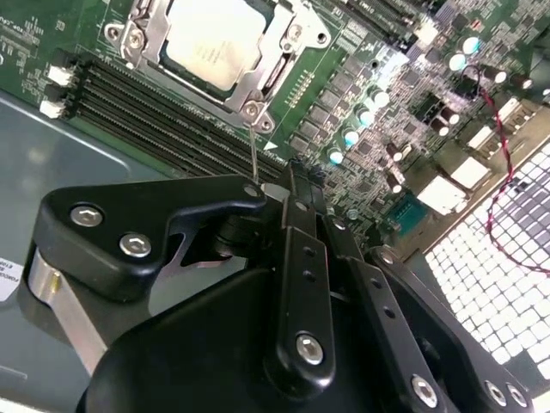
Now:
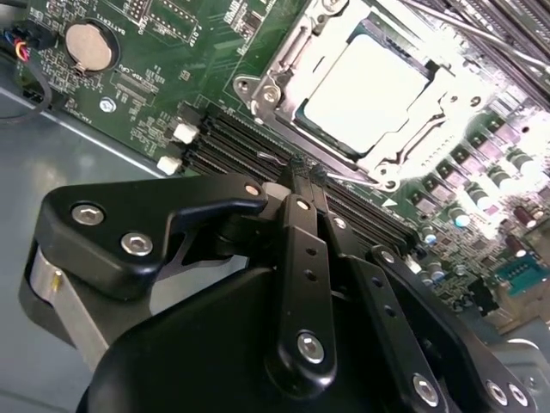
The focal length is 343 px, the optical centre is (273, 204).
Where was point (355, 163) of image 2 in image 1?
[224, 103]
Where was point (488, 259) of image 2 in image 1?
[376, 202]
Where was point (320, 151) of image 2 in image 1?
[192, 94]
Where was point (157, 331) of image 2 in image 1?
on the gripper
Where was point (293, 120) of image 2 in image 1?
[159, 62]
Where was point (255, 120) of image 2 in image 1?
[128, 65]
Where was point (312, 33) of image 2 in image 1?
out of view
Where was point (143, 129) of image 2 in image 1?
[33, 81]
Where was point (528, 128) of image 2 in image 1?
[376, 63]
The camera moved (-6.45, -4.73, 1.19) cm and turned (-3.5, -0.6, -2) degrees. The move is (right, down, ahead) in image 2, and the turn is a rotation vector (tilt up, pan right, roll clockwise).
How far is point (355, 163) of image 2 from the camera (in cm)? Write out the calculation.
Match in image 1: (224, 103)
Lens distortion: small
Without the rotation = (224, 103) rotated by (3.5, 0.6, 2) degrees = (231, 78)
Shift in x = 231 − 355 = -124 px
Pixels from centre = 231 − 273 = -42 px
Depth = (focal length × move right − pixels from centre × move ahead) / shift = (343 × (-6.45) − (-42) × 1.19) / (-124) = (-2212.35 − (-49.98)) / (-124) = -2162.37 / (-124) = 17.4 cm
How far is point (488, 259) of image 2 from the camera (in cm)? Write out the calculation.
Match in image 1: (376, 202)
Lens distortion: small
Without the rotation = (376, 202) rotated by (3.5, 0.6, 2) degrees = (381, 185)
Shift in x = 381 − 488 = -107 px
Pixels from centre = 381 − 273 = 108 px
Depth = (focal length × move right − pixels from centre × move ahead) / shift = (343 × (-6.45) − 108 × 1.19) / (-107) = (-2212.35 − 128.52) / (-107) = -2340.87 / (-107) = 21.9 cm
